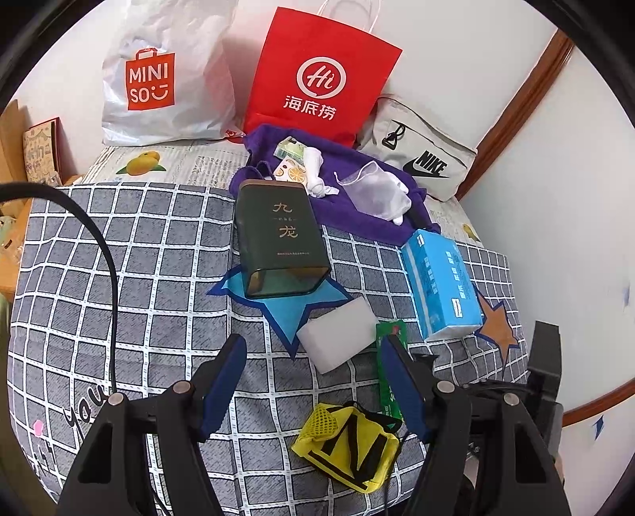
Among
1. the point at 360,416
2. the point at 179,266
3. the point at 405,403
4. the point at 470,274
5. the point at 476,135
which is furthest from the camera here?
the point at 476,135

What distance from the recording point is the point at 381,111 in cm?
42.0

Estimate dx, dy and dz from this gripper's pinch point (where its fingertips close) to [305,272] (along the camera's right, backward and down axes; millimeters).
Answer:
(-7, -100, -38)

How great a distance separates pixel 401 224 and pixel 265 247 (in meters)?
0.279

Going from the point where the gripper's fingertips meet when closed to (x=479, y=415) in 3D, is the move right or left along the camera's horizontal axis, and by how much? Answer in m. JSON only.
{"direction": "right", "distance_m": 0.059}

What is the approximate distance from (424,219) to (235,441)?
1.439 ft

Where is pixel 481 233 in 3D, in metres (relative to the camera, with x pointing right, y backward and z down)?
(0.576, -0.683, -0.146)

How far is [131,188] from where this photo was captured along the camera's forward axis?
235mm

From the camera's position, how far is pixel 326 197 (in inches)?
14.53

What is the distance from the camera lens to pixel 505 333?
0.378 metres

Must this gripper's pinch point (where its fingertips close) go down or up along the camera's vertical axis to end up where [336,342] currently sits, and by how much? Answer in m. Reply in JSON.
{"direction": "down", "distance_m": 0.028}

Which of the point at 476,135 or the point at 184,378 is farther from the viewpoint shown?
the point at 476,135

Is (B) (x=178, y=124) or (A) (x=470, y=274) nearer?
(B) (x=178, y=124)

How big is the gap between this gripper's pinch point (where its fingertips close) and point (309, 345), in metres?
0.099

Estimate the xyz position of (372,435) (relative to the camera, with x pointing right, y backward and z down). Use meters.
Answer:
(0.061, -0.204, 0.162)

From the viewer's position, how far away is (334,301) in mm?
286

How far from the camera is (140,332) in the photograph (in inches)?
7.36

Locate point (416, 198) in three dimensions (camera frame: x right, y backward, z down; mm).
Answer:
(208, -445, -157)

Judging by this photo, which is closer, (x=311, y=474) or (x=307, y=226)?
(x=311, y=474)

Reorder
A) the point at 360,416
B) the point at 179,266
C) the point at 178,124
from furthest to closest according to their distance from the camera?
the point at 178,124, the point at 179,266, the point at 360,416

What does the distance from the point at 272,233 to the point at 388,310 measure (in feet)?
0.604

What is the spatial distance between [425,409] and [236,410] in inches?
6.57

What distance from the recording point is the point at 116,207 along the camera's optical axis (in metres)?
0.227

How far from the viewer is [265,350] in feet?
0.740

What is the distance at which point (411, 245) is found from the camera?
0.355 meters

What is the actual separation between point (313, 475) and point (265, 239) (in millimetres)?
228

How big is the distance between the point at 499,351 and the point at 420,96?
0.628m
